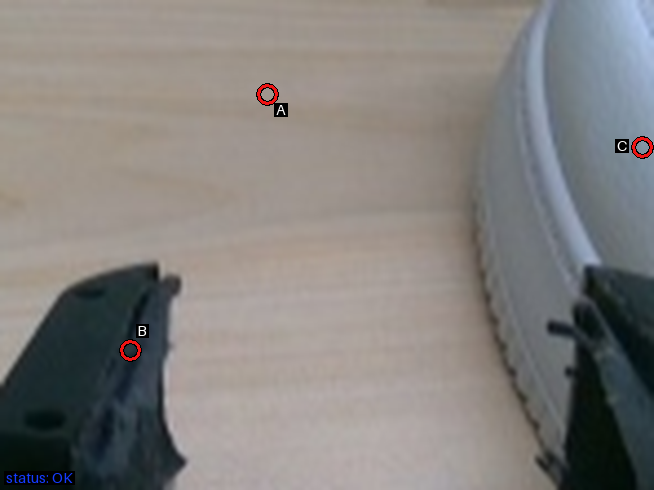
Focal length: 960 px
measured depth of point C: 14.6cm
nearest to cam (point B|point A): Point B
